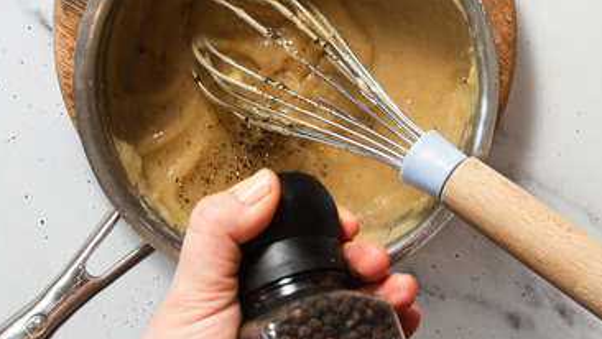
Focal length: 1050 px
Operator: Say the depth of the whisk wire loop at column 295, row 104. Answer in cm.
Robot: 49.3 centimeters, roughly.
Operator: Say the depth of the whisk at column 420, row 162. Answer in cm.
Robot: 41.4 centimeters, roughly.
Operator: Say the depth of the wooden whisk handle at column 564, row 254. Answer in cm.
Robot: 39.3 centimeters, roughly.
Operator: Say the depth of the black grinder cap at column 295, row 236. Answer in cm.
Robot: 38.2 centimeters, roughly.
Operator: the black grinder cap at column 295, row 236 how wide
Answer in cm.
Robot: Close to 3.5 centimeters.
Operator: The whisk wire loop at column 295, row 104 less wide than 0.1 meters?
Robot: yes
